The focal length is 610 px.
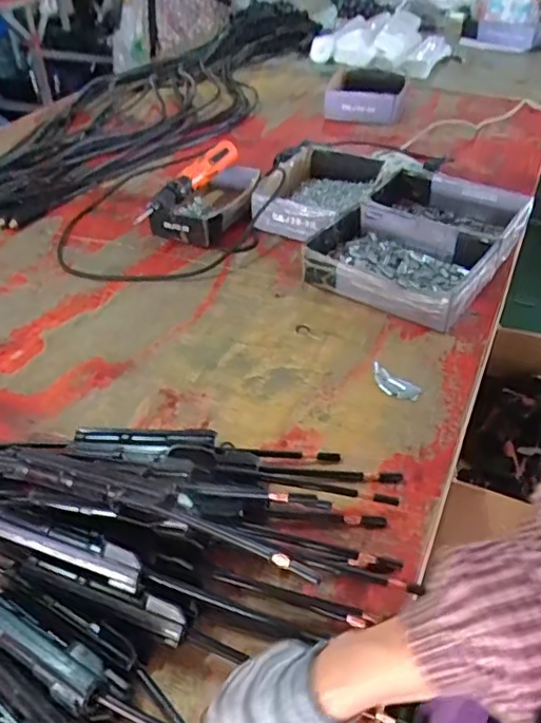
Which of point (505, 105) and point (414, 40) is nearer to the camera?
point (505, 105)

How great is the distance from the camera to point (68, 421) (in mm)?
747

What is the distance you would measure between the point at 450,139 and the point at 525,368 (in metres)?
0.711

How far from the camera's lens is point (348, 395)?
0.770 metres

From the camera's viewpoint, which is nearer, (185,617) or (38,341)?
(185,617)

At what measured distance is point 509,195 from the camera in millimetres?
1054

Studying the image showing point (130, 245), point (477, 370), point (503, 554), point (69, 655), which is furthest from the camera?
point (130, 245)

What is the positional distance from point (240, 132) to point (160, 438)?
3.638 feet

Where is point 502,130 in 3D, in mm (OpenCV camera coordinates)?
(590, -587, 1559)

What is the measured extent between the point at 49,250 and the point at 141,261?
17.3 centimetres

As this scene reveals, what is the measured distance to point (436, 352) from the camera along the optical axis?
2.735 ft

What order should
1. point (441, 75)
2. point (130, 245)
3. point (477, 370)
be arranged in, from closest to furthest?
point (477, 370) < point (130, 245) < point (441, 75)

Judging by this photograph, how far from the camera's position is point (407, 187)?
1.159 metres

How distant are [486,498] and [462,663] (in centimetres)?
43.7

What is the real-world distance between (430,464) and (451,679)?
357mm

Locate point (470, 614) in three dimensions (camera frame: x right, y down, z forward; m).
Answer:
(0.107, 0.135, 0.322)

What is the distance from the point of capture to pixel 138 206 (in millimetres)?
1228

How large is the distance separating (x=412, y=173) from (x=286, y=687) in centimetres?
102.4

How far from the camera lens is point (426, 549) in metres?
0.595

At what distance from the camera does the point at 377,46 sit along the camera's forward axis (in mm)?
2348

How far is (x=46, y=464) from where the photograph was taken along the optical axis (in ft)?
1.799

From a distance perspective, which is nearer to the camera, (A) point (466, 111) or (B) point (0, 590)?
(B) point (0, 590)

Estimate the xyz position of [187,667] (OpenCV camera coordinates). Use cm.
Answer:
(-6.9, 25.5, 50.9)
